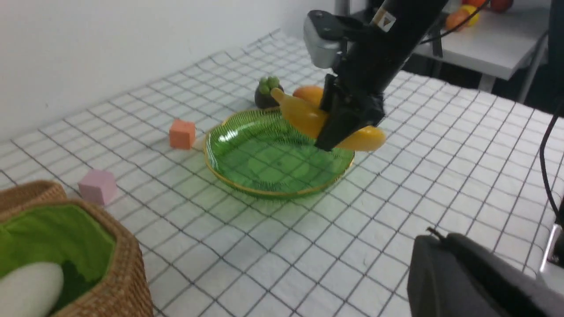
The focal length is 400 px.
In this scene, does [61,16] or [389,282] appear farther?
[61,16]

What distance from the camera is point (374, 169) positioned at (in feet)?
2.252

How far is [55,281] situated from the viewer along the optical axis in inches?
15.48

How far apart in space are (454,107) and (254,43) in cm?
57.7

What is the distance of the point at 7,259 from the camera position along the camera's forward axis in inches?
16.04

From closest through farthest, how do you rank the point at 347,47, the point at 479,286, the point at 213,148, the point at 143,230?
the point at 479,286, the point at 347,47, the point at 143,230, the point at 213,148

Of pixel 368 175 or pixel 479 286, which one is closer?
pixel 479 286

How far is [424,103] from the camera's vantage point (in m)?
0.888

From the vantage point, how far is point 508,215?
0.606 metres

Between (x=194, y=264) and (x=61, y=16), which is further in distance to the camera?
(x=61, y=16)

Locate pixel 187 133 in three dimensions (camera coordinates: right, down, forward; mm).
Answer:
(-168, -51, 689)

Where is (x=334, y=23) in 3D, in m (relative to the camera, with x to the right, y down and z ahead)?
(0.052, -0.149, 0.425)

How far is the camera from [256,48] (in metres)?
1.119

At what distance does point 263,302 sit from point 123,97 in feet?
1.937

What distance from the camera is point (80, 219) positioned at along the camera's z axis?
0.416 m

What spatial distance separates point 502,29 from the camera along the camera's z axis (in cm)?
136.7

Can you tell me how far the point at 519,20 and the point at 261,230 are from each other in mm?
1412

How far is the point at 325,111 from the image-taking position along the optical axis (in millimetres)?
493

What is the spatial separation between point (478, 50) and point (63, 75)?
3.613ft

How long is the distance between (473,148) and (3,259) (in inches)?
29.05

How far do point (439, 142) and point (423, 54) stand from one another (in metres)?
0.577

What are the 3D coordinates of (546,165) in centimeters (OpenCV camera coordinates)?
(46.7, 0.4, 71.5)

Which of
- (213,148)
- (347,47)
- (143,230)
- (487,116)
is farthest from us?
(487,116)
